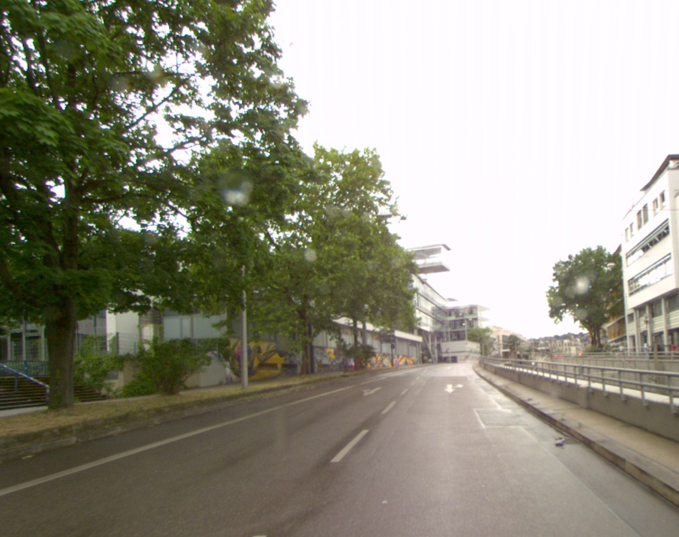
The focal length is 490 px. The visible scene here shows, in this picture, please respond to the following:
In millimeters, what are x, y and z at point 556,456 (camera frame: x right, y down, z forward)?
(3387, 2872, 6790)

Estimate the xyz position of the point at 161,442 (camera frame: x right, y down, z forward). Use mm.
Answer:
(-3714, 3783, 11084)

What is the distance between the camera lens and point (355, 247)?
25.7 metres

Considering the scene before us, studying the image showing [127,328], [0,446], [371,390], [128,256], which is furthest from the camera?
[127,328]

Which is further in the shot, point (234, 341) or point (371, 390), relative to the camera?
point (234, 341)

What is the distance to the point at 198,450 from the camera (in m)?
9.85

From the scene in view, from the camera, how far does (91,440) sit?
36.9 ft

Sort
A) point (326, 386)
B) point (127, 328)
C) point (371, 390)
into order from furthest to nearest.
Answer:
point (127, 328), point (326, 386), point (371, 390)

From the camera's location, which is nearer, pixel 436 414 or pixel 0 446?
pixel 0 446

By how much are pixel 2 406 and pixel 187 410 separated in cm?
1158

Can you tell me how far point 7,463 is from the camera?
936cm

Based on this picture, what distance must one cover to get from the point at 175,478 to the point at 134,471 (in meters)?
1.25

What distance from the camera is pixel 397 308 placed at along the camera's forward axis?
3854 centimetres

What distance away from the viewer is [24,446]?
10.5 m

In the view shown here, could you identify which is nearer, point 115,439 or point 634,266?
point 115,439

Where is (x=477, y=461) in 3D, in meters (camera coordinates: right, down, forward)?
(2.08, 2.88, 6.79)

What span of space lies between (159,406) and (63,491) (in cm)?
879

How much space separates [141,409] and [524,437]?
1129 cm

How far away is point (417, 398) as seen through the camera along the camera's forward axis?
56.8 ft

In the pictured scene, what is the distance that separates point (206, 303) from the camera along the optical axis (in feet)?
77.2

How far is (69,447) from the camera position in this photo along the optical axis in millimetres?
10659

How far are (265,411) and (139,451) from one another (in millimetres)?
6140

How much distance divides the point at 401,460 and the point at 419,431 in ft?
9.11
